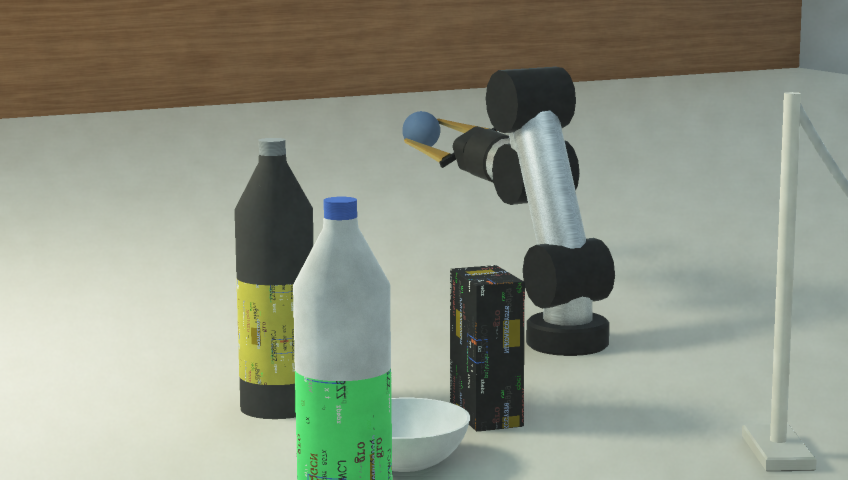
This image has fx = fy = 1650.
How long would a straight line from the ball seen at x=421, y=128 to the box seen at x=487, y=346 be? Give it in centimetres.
69 centimetres

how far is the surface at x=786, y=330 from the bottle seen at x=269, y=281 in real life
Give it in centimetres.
56 centimetres

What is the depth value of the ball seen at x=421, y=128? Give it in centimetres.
242 centimetres

